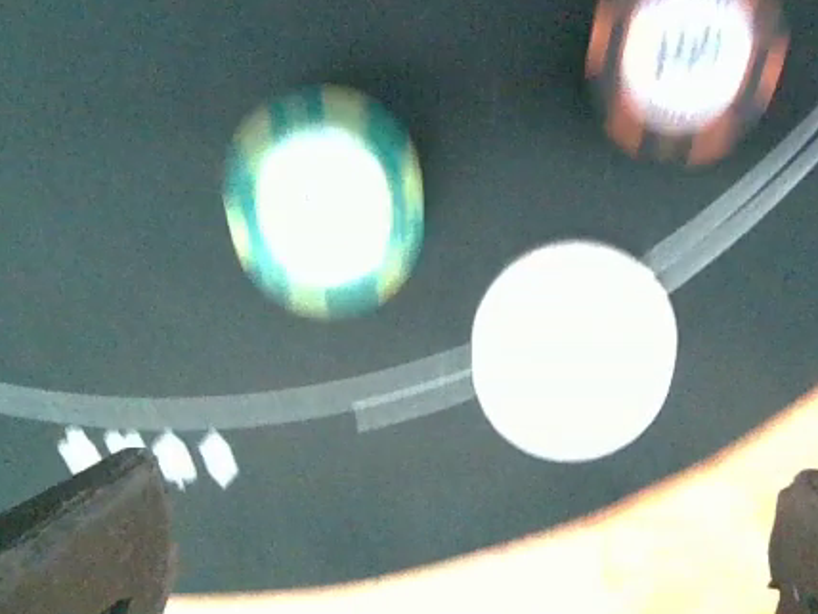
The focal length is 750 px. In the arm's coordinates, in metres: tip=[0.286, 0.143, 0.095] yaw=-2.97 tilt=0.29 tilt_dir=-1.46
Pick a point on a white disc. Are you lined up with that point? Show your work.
White disc: pixel (574, 337)
Spot straight below the gripper: (475, 330)
Error right in the picture ≈ 0.022 m
Error up in the picture ≈ -0.002 m
Picture right, in the arm's axes = (cos(yaw), sin(yaw)) = (cos(-2.97), sin(-2.97)) = (-0.985, -0.171)
Picture up, in the arm's axes = (-sin(yaw), cos(yaw)) = (0.171, -0.985)
Move = error right × picture right + error up × picture up = 0.022 × (-0.985, -0.171) + (-0.002) × (0.171, -0.985) = (-0.022, -0.002) m
Goal = tip + move = (0.286, 0.143) + (-0.022, -0.002) = (0.264, 0.141) m
Distance to move = √((-0.022)² + (-0.002)²) = 0.022 m
Lined up (within 0.02 m)? 0.022 ≥ 0.02, so no
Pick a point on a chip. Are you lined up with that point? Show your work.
Chip: pixel (688, 41)
Spot straight below the gripper: (475, 330)
Error right in the picture ≈ 0.044 m
Error up in the picture ≈ 0.064 m
Picture right, in the arm's axes = (cos(yaw), sin(yaw)) = (cos(-2.97), sin(-2.97)) = (-0.985, -0.171)
Picture up, in the arm's axes = (-sin(yaw), cos(yaw)) = (0.171, -0.985)
Move = error right × picture right + error up × picture up = 0.044 × (-0.985, -0.171) + 0.064 × (0.171, -0.985) = (-0.032, -0.071) m
Goal = tip + move = (0.286, 0.143) + (-0.032, -0.071) = (0.254, 0.072) m
Distance to move = √((-0.032)² + (-0.071)²) = 0.078 m
Lined up (within 0.02 m)? 0.078 ≥ 0.02, so no
